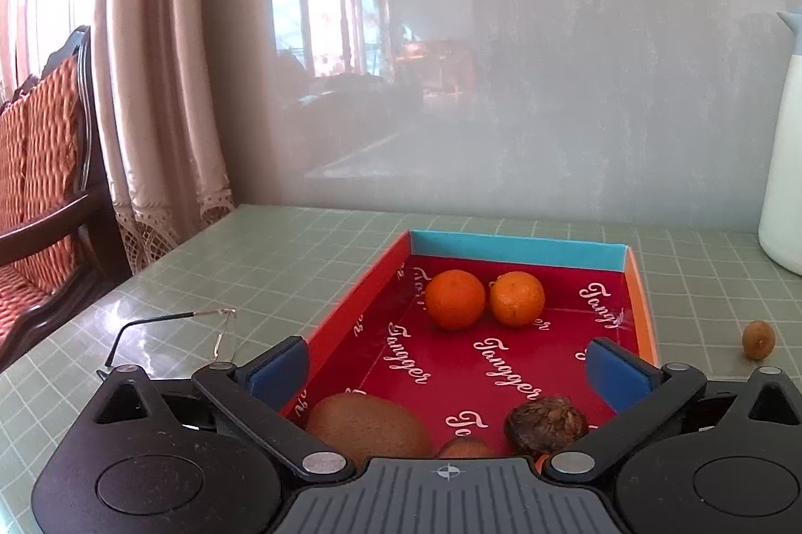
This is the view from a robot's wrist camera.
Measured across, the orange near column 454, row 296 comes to four centimetres.
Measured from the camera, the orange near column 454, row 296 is twenty-eight centimetres away.
